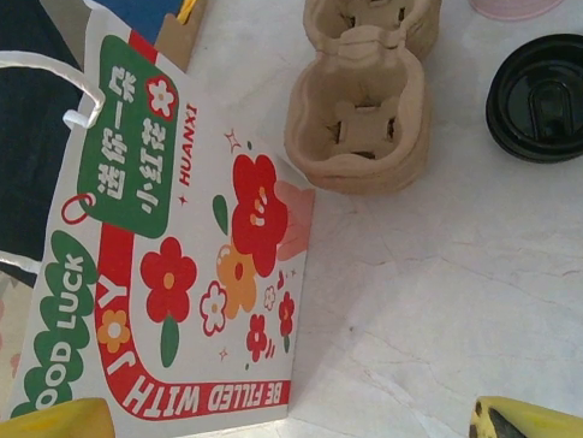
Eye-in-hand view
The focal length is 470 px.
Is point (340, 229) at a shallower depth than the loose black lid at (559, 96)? no
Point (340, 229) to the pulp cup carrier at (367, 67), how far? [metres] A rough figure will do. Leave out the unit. 0.14
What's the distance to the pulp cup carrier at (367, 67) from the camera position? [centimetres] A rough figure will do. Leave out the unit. 38
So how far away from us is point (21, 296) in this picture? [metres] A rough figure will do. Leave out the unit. 0.31
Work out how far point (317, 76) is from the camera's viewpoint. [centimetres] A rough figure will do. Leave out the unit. 39
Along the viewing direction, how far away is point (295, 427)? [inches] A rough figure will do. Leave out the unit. 15
